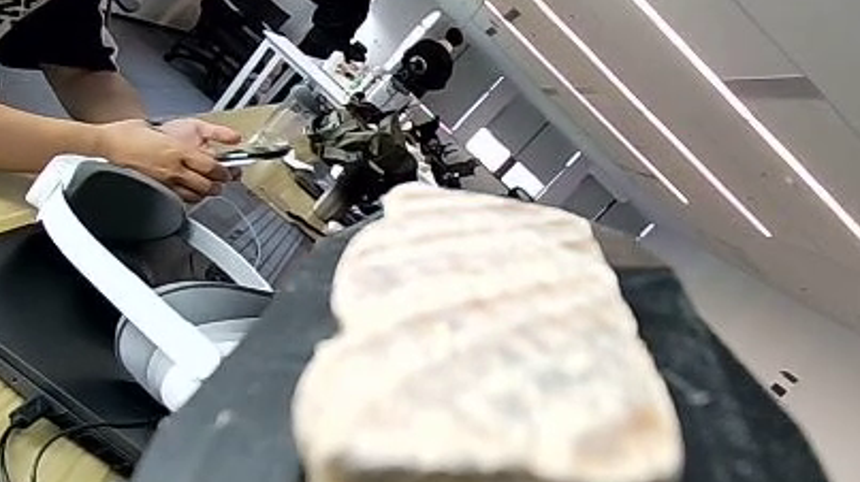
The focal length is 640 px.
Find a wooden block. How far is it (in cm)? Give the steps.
Location: (483, 416)
Endpoints: (301, 450), (679, 450)
Span in pixels = 679 − 301 = 378 px
Actual span ≈ 3.3 cm
Distance = focal length × actual span ÷ span in pixels = 640 × 3.3 ÷ 378 = 5.6 cm
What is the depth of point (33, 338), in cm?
47.3
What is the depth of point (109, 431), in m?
0.455
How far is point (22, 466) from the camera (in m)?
0.406
